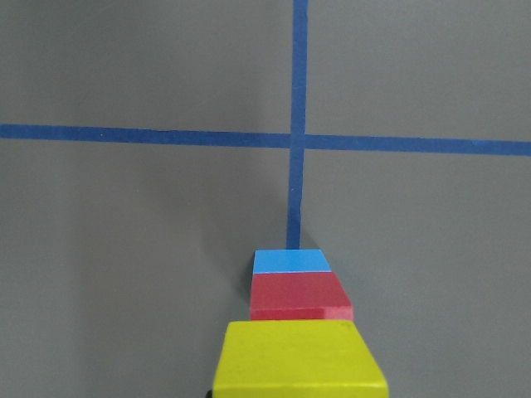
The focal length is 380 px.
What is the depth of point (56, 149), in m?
0.27
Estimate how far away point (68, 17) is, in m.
0.26
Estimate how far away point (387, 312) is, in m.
0.29
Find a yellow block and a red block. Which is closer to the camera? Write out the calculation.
Yellow block: at (319, 358), depth ≈ 13.1 cm
Red block: at (294, 294), depth ≈ 19.8 cm
Depths: 13.1 < 19.8
Closer: yellow block
